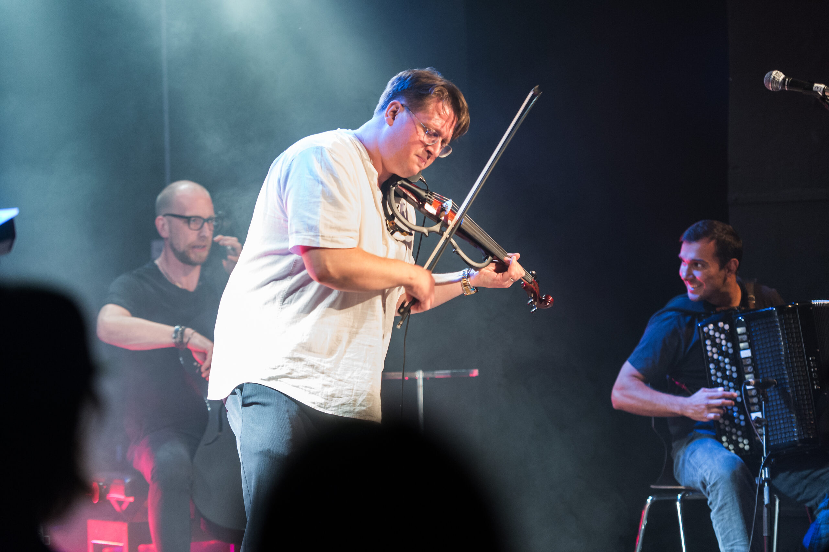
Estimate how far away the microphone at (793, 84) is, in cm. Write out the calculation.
Edge pixels: (763, 80), (828, 87)
Real size parallel to the image plane ~ 16.3 cm
Size in the image = sqrt((828 - 763)**2 + (87 - 80)**2) = 65 px
Focal length ~ 2760 px
Distance = focal length * real size / size in the image = 2760 * 16.3 / 65 = 692.1 cm
